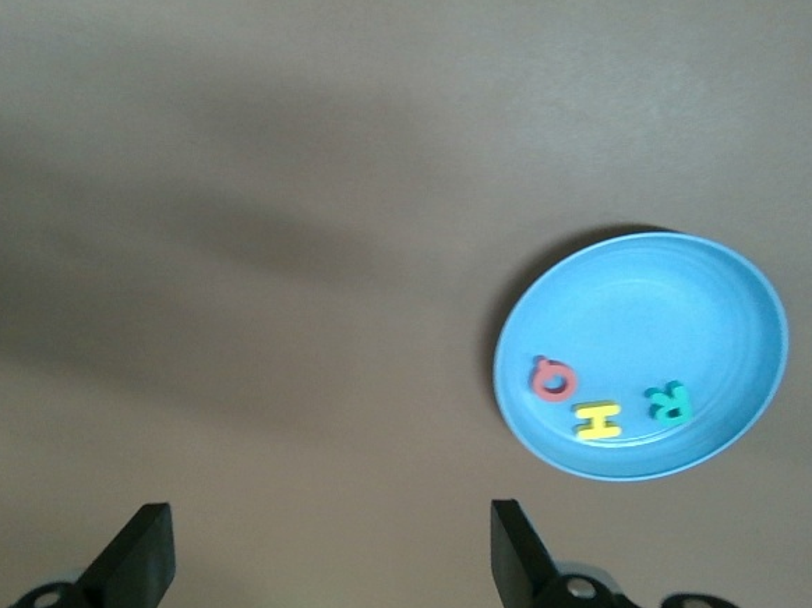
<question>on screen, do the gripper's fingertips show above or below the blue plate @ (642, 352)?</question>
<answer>below</answer>
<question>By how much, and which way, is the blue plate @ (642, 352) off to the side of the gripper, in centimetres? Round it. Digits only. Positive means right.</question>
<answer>22</answer>
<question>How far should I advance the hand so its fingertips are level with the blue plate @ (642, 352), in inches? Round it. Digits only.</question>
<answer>9</answer>
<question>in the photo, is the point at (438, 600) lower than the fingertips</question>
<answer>yes</answer>
